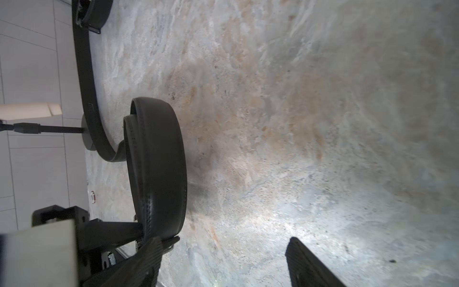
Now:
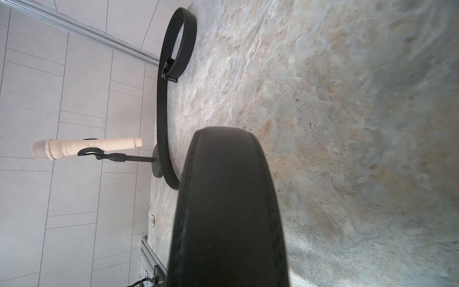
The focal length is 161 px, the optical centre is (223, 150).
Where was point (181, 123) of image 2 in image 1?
[110, 86]
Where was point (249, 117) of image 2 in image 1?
[177, 82]
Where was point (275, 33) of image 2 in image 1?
out of view
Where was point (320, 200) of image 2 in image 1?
[231, 159]
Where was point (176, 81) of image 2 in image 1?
[98, 32]
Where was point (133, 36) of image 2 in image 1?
out of view
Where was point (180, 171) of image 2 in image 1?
[115, 141]
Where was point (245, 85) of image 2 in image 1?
[172, 46]
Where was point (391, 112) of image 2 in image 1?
[277, 83]
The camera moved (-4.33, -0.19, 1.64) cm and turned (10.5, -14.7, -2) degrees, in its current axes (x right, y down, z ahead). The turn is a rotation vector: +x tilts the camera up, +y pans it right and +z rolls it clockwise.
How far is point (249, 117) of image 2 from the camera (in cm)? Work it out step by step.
Match in image 1: (177, 82)
Lens distortion: small
Corrected for the turn = (177, 82) rotated by (-10.5, 14.7, 2) degrees = (223, 116)
Parallax in x = 223 − 249 = -26 px
Pixels from centre = 223 − 223 = 0 px
Depth = (focal length × move right − pixels from centre × move ahead) / parallax = (161 × (-4.33) − 0 × 1.64) / (-26) = (-697.13 − 0) / (-26) = -697.13 / (-26) = 26.8 cm
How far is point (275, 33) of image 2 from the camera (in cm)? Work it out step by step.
Match in image 1: out of view, so can't triangulate
Estimated depth ≈ 23.1 cm
